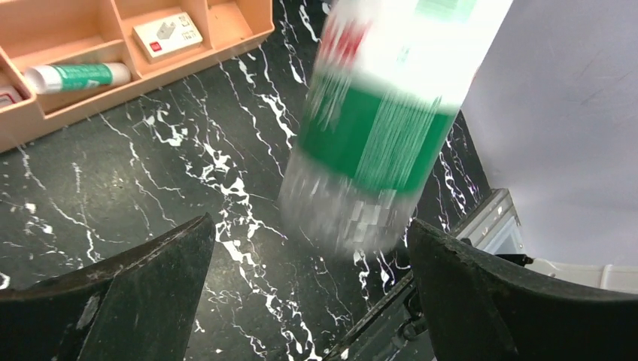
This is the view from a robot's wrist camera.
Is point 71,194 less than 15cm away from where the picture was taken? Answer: No.
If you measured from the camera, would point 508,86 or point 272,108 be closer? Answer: Point 272,108.
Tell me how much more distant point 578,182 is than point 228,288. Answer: 24.3cm.
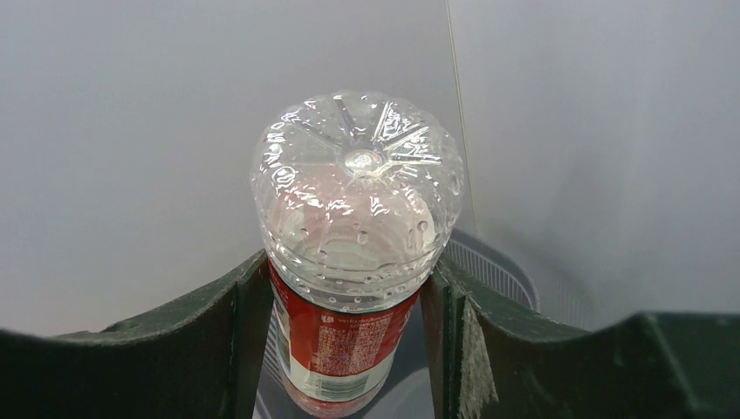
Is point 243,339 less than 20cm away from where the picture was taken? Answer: Yes.
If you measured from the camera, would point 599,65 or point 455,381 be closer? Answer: Point 455,381.
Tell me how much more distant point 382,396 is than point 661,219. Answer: 31.0cm.
